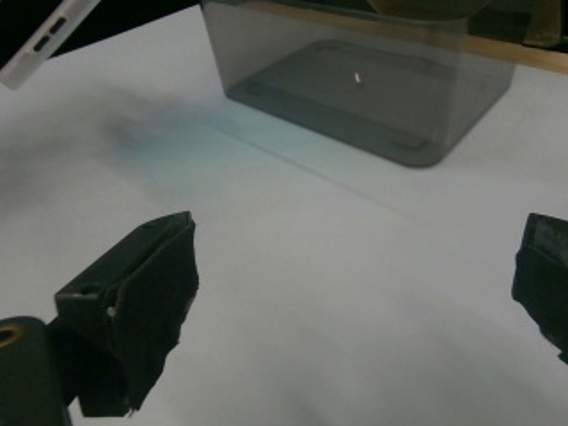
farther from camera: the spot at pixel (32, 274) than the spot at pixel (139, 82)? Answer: no
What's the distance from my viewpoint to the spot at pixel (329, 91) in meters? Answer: Around 0.273 m.
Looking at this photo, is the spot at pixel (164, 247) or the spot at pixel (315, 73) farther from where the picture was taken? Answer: The spot at pixel (315, 73) is deeper.
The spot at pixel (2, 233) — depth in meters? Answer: It's roughly 0.274 m from the lens.
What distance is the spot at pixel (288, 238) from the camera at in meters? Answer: The spot at pixel (288, 238) sits about 0.233 m away.
